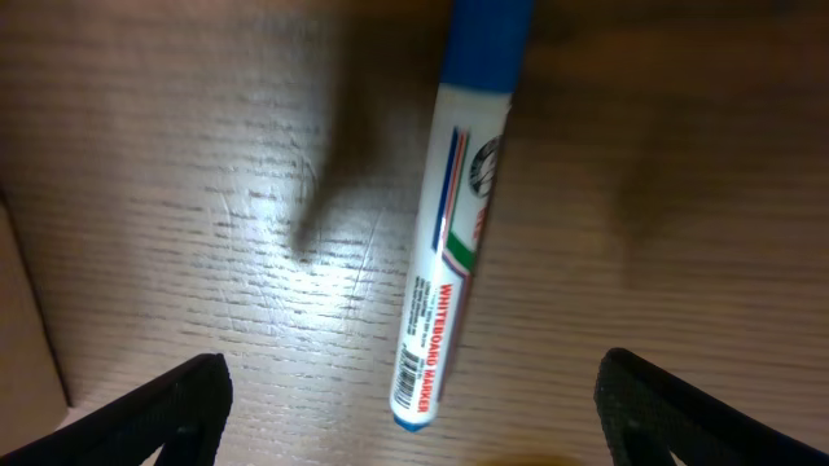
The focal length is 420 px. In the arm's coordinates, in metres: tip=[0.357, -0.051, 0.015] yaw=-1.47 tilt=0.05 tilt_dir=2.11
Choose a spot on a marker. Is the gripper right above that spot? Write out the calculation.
Marker: at (490, 21)
Where the gripper would land: (413, 341)
Offset right in the picture ≈ 0.014 m
Offset up in the picture ≈ 0.074 m
Picture right, in the arm's axes = (cos(yaw), sin(yaw)) = (cos(-1.47), sin(-1.47)) = (0.101, -0.995)
Picture up, in the arm's axes = (-sin(yaw), cos(yaw)) = (0.995, 0.101)
Move = offset right · picture right + offset up · picture up = 0.014 · (0.101, -0.995) + 0.074 · (0.995, 0.101) = (0.075, -0.006) m
New position = tip + move = (0.357, -0.051) + (0.075, -0.006) = (0.432, -0.057) m
Distance to move = √(0.075² + (-0.006)²) = 0.075 m
Lined up (within 0.02 m)? 0.075 ≥ 0.02, so no
